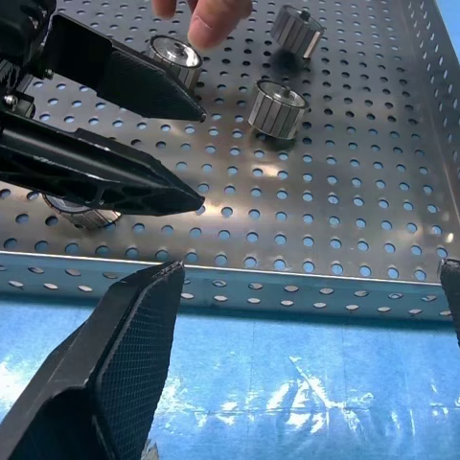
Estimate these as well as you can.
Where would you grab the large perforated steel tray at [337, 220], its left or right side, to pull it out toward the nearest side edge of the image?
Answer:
right
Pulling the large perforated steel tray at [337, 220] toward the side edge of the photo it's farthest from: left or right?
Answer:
left
